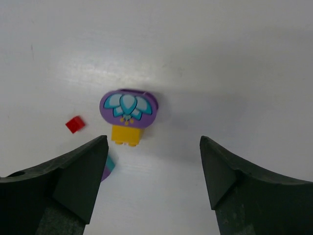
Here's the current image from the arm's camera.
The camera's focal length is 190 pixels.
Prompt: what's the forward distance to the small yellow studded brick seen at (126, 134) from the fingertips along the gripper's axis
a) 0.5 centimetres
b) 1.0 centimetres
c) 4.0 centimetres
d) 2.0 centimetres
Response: c)

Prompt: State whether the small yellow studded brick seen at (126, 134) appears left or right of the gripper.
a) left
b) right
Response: a)

